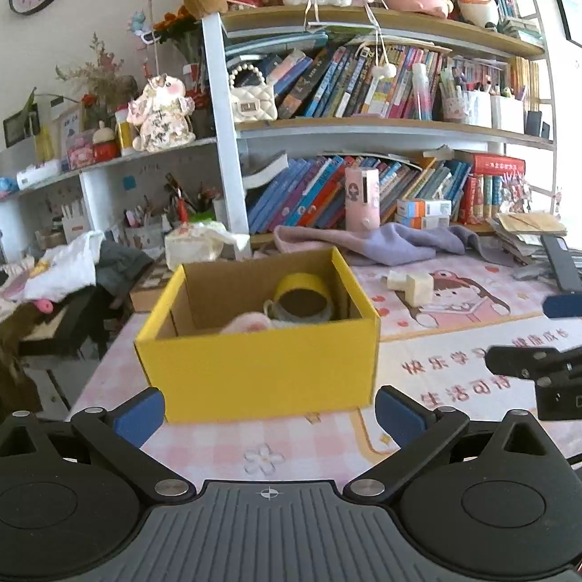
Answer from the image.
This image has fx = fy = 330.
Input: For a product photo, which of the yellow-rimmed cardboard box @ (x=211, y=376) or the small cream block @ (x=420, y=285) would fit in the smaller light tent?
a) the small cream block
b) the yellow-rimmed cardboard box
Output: a
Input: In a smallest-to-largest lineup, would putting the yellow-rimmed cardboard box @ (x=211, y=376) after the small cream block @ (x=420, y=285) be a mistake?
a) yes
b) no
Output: b
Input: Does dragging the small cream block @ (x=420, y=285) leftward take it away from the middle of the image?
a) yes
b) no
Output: b
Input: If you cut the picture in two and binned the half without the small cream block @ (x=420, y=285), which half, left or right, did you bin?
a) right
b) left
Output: b
